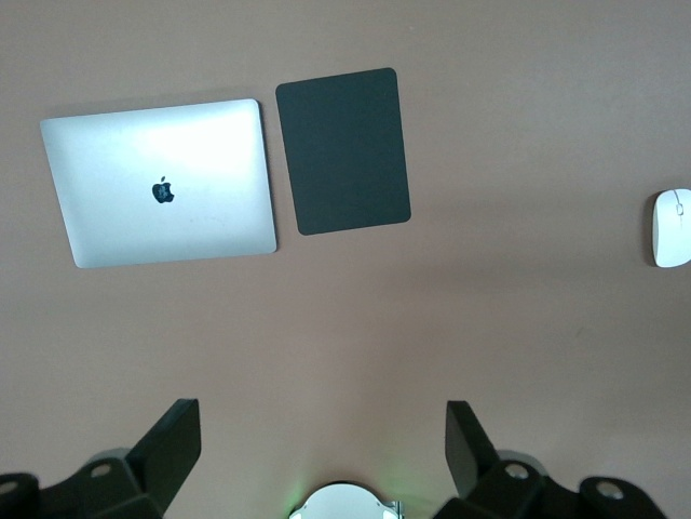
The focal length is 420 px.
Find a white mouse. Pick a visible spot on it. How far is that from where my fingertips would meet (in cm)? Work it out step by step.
Where the fingertips would meet: pixel (322, 422), depth ≈ 16.4 cm
White mouse: pixel (673, 204), depth ≈ 57.5 cm
Forward = object depth − fingertip depth = 57.5 − 16.4 = 41.1 cm
Right of the fingertips ≈ 46.0 cm
Down from the fingertips ≈ -14.4 cm
Total distance = √(forward² + right² + down²) = √(41.1² + 46.0² + (-14.4)²) = 63.3 cm
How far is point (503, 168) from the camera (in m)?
0.585
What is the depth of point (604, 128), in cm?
57.1
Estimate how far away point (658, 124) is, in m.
0.569
